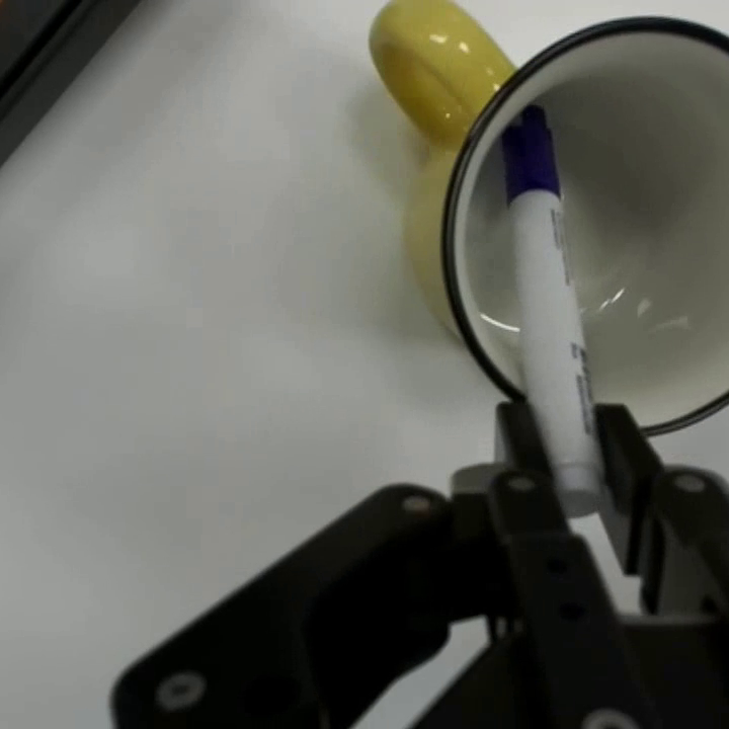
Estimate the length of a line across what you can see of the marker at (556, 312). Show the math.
Actual size ~ 1.3 cm
Edges: (521, 318), (578, 309)
Size in pixels = sqrt((578 - 521)**2 + (318 - 309)**2) = 58 px
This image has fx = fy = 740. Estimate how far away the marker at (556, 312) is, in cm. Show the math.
Distance from the camera = focal length * actual size / size in pixels = 740 * 1.3 / 58 = 16.6 cm
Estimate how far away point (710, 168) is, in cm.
20.4
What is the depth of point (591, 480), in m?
0.148
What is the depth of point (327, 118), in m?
0.238
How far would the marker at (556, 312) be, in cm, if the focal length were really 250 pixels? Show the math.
Distance from the camera = focal length * actual size / size in pixels = 250 * 1.3 / 58 = 5.6 cm
